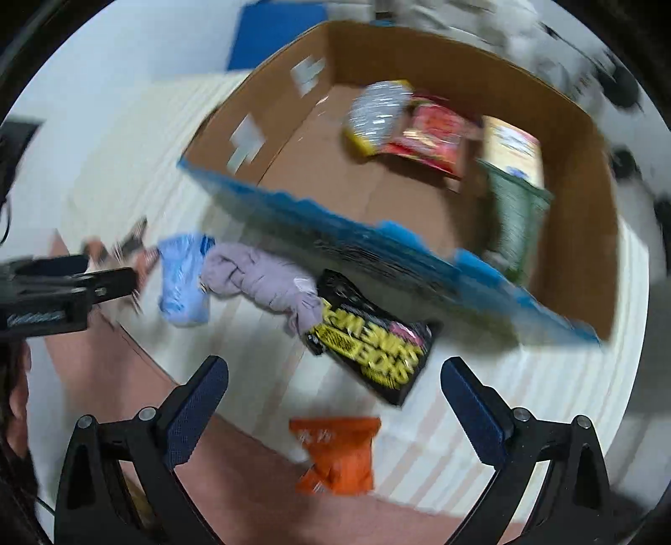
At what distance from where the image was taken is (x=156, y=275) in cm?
25.1

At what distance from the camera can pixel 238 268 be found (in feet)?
0.68

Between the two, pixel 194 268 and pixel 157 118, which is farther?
pixel 157 118

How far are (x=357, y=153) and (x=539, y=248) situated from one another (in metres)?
0.22

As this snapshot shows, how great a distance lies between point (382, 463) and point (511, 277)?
0.657 ft

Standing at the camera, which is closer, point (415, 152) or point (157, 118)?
point (415, 152)

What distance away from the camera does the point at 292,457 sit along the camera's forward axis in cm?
20.7

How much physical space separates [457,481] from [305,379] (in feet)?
0.65

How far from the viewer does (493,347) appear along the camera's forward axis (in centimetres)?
21.1

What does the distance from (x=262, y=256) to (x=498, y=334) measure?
0.23m

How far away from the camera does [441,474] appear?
19.2cm

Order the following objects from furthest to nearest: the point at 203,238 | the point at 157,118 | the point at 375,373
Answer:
the point at 157,118 → the point at 203,238 → the point at 375,373

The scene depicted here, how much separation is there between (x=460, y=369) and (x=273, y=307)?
159mm

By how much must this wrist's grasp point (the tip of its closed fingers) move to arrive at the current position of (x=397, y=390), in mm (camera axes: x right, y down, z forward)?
(50, 49, 62)

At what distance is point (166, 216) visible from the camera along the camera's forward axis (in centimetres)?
26.3

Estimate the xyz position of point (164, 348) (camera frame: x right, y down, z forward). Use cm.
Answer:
(-18.3, 7.0, 23.4)

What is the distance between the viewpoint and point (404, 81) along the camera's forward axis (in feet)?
0.80

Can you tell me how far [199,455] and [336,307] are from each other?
22.4 cm

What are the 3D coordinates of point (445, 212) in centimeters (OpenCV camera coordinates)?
(11.1, -7.0, 23.4)

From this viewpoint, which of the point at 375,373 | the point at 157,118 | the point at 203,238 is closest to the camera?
the point at 375,373

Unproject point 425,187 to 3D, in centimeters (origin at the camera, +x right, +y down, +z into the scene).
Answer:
(9.3, -9.8, 24.0)

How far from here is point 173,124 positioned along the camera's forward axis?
0.30m

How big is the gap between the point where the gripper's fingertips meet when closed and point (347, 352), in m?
0.07

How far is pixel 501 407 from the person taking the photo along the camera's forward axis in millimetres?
61

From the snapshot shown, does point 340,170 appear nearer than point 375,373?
No

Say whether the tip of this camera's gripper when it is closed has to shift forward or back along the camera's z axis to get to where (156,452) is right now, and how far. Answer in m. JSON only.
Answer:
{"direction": "back", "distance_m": 0.086}

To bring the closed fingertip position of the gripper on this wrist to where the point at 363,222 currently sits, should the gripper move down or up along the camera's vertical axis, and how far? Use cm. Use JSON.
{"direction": "up", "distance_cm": 9.4}
